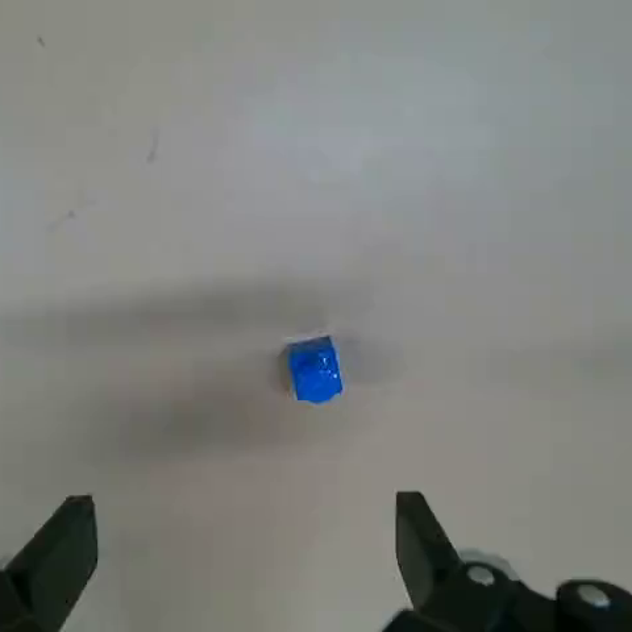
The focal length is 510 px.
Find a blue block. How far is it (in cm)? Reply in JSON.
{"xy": [312, 358], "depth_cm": 33.6}
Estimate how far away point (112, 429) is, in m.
0.38
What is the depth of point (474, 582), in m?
0.09
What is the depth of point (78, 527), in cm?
12.6
